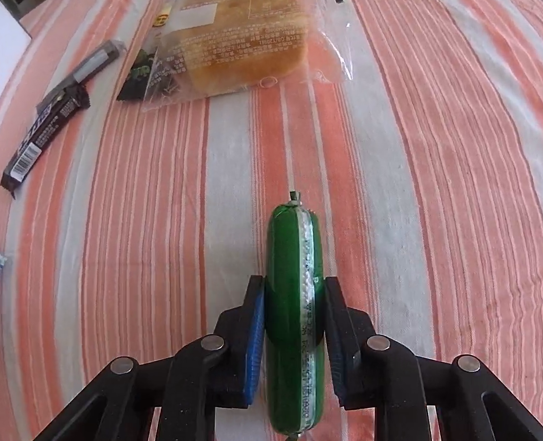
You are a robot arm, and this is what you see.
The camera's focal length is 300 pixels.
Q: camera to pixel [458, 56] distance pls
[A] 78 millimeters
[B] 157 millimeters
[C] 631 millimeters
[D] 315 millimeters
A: B
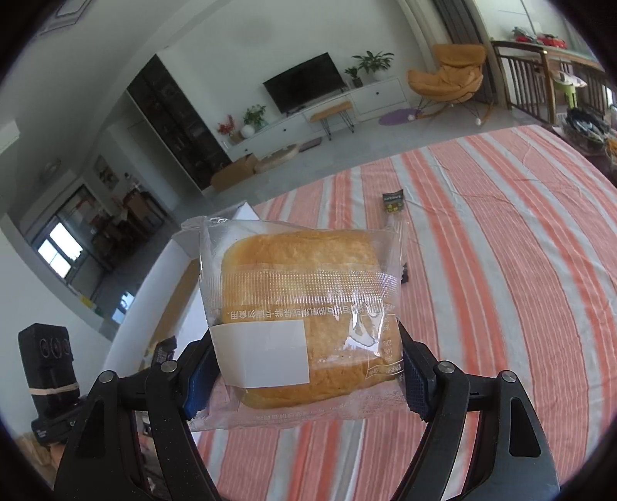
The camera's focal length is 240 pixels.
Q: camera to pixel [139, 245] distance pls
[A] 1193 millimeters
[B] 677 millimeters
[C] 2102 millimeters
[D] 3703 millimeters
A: D
